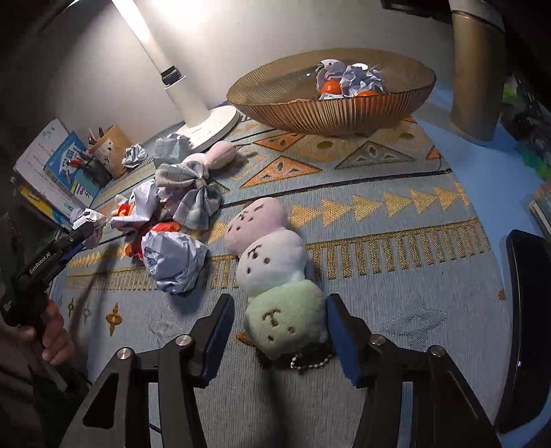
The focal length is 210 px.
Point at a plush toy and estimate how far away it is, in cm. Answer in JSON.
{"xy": [264, 216], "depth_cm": 14.4}
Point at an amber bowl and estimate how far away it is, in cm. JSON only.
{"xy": [262, 94], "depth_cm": 27.2}
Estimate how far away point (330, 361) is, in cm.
11.5
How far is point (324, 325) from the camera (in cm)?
10.8
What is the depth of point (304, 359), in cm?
12.1
